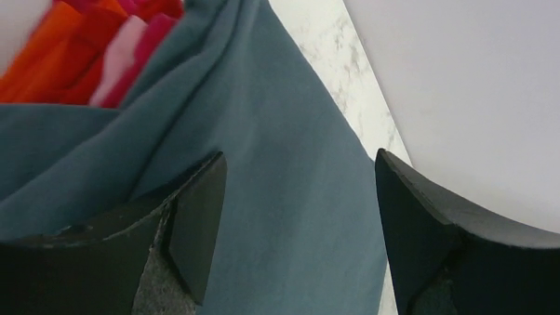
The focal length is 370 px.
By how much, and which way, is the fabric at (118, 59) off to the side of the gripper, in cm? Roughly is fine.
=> 8 centimeters left
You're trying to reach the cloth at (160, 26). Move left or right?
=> left
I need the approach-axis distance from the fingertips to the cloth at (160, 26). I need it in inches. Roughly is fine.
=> 2 inches
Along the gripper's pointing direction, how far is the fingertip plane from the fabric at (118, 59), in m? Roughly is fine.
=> 0.04 meters
